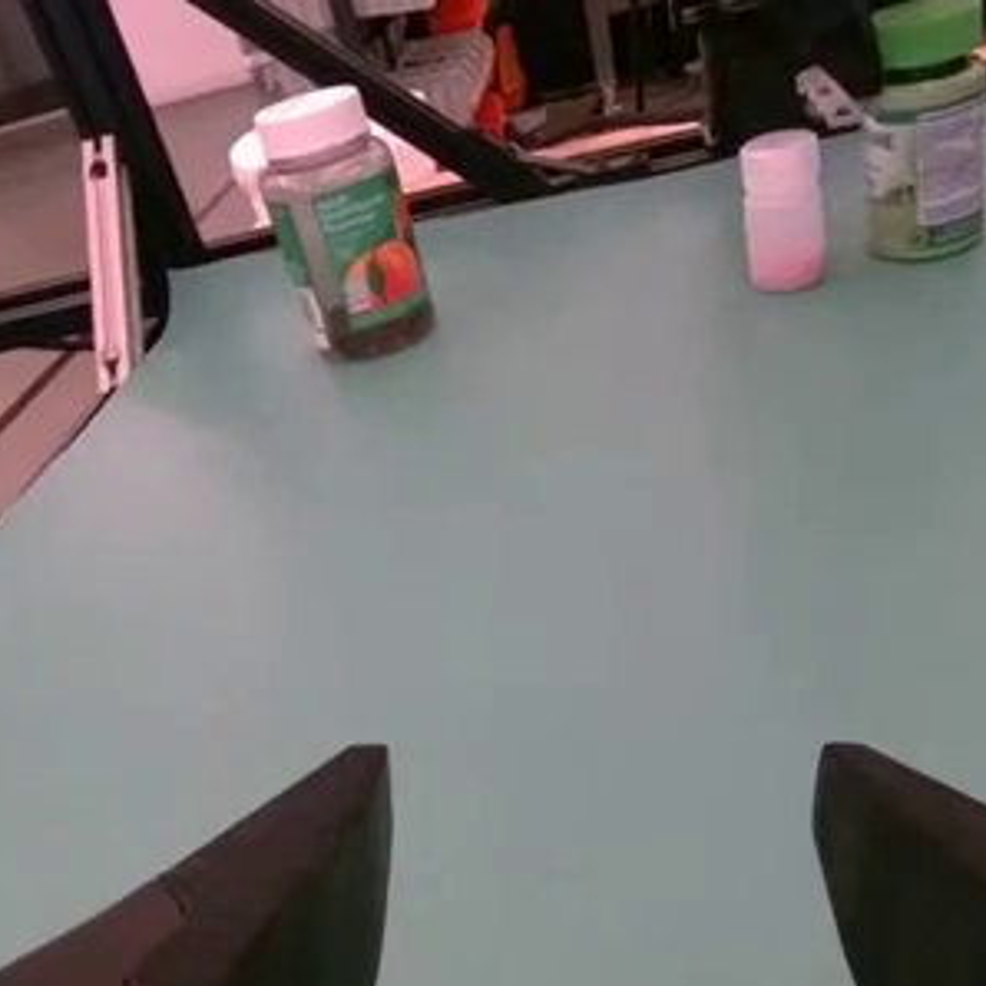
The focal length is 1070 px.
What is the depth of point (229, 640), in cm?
35.3
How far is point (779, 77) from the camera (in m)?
0.571
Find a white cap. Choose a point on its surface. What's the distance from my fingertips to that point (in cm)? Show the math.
Where the fingertips would meet: at (601, 784), depth ≈ 10.9 cm
White cap: at (312, 120), depth ≈ 47.4 cm
Forward = object depth - fingertip depth = 47.4 - 10.9 = 36.5 cm
Right of the fingertips ≈ -9.3 cm
Down from the fingertips ≈ -23.2 cm
Total distance = √(forward² + right² + down²) = √(36.5² + (-9.3)² + (-23.2)²) = 44.2 cm
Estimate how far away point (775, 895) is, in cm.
22.7
